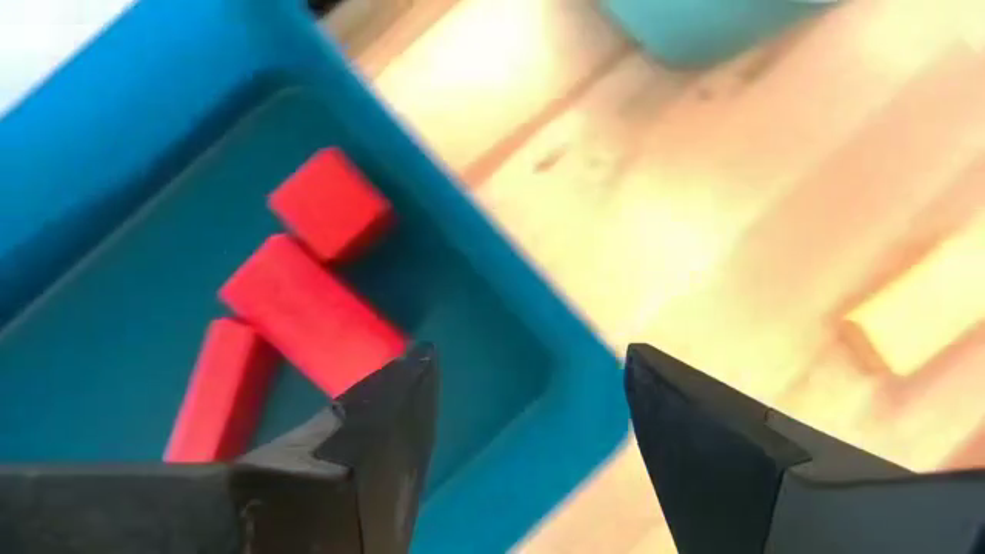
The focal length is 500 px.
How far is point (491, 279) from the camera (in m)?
0.204
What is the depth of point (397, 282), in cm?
20.3
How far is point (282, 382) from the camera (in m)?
0.199
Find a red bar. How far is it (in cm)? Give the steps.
Pixel: (327, 202)
Edges: (301, 237), (364, 179)
Span in pixels = √((364 - 301)² + (237 - 179)²) = 86 px
Actual span ≈ 3.0 cm
Depth = focal length · actual span / span in pixels = 500 · 3.0 / 86 = 17.4 cm
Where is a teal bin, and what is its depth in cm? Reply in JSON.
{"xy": [156, 140], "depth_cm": 18.1}
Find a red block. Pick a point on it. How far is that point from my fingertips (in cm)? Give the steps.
Where the fingertips would meet: pixel (542, 369), depth ≈ 11.0 cm
Red block: pixel (282, 293), depth ≈ 16.9 cm
Ahead = object depth - fingertip depth = 16.9 - 11.0 = 5.9 cm
Right of the fingertips ≈ -8.3 cm
Down from the fingertips ≈ -1.5 cm
Distance = √(ahead² + right² + down²) = √(5.9² + (-8.3)² + (-1.5)²) = 10.3 cm
